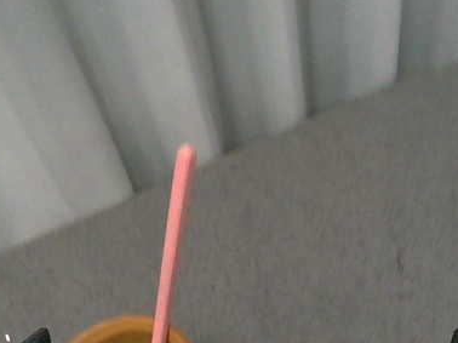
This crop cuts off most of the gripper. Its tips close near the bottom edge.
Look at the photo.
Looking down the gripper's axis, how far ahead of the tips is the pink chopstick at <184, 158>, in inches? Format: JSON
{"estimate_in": 4.6}

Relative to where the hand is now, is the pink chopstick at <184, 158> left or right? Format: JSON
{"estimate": "left"}

